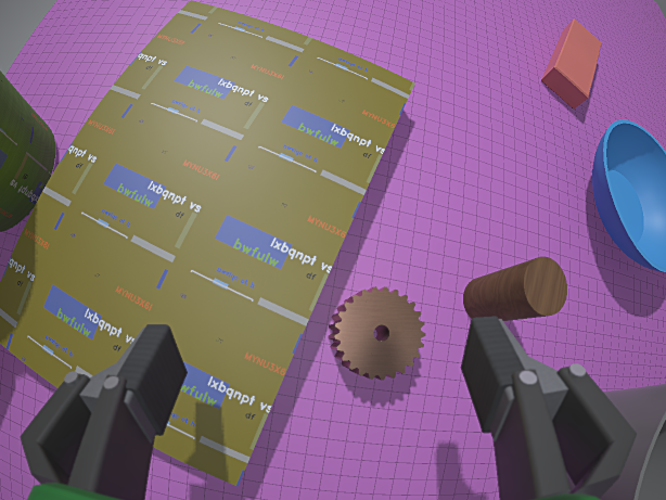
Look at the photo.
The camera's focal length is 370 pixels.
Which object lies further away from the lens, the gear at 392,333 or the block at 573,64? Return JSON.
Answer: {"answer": "block"}
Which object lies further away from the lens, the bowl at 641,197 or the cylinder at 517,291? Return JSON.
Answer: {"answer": "bowl"}
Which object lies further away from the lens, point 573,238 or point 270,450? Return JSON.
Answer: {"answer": "point 573,238"}
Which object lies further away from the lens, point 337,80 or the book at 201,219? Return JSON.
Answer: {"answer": "point 337,80"}
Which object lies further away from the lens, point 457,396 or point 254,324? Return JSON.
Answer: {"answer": "point 457,396"}
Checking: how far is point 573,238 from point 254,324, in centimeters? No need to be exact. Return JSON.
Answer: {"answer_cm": 20}
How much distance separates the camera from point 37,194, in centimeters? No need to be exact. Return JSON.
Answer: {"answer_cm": 16}
